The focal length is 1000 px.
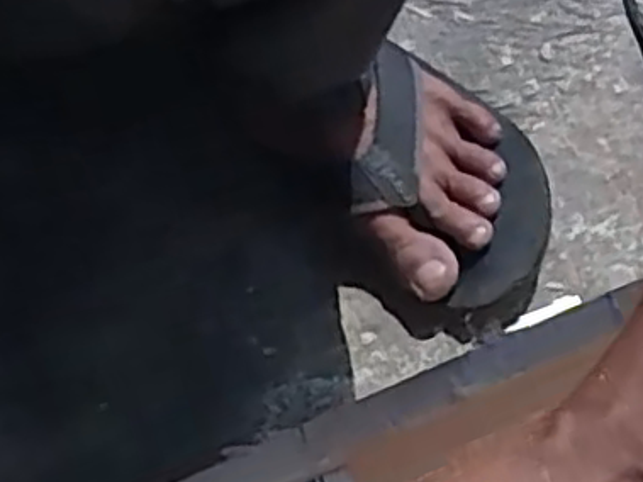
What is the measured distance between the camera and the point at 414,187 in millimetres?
568

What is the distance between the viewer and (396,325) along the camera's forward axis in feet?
1.885

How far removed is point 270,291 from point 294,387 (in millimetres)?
59

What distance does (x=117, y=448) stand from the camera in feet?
1.927

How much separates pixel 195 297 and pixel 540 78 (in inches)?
9.72

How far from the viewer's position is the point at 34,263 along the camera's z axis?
2.080 ft

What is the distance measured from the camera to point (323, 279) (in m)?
0.592

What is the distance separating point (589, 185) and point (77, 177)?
11.87 inches

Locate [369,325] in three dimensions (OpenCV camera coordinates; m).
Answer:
(0.029, 0.047, 0.578)

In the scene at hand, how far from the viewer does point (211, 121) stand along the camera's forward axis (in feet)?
2.053

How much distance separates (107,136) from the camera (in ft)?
2.104

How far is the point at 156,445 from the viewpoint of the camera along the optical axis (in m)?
0.583

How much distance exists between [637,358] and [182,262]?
0.375 metres

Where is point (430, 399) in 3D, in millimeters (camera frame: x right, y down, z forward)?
(44, 63, 403)

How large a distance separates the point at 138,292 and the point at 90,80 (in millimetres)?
133

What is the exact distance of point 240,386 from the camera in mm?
581

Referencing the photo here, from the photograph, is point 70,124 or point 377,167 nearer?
point 377,167

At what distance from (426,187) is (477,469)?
0.298m

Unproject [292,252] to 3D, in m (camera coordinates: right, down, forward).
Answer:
(-0.013, 0.006, 0.601)
